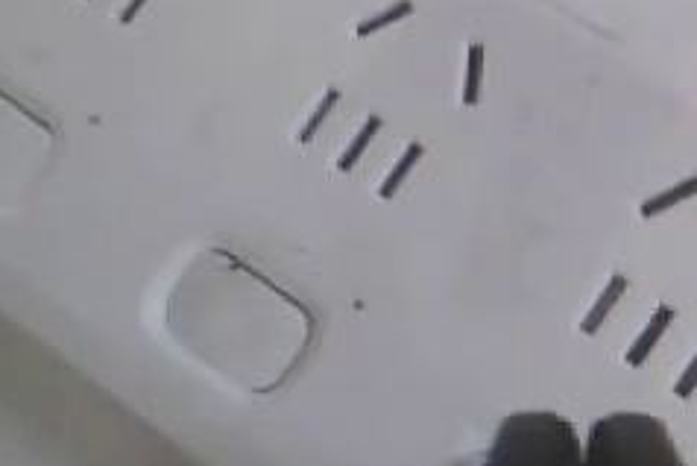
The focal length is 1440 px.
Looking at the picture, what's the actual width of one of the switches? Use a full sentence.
From the image, the width of one of the switches is estimated at 0.011 m.
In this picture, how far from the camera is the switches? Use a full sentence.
The depth at the switches is 0.165 m.
